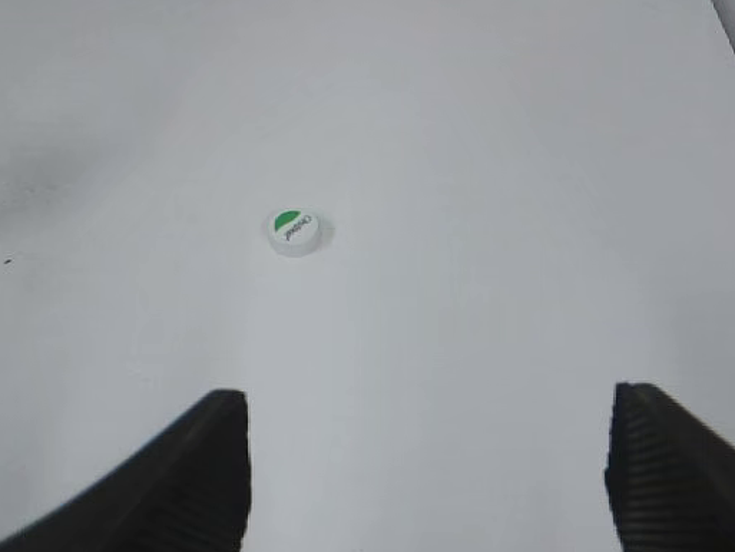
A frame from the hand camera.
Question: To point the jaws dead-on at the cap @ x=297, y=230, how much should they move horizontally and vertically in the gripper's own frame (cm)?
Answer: 7.8 to the left, 6.8 down

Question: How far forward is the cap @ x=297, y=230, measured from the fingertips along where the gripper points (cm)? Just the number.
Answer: 30.7

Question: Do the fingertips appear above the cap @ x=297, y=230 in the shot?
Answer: no

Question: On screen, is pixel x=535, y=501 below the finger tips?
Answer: yes

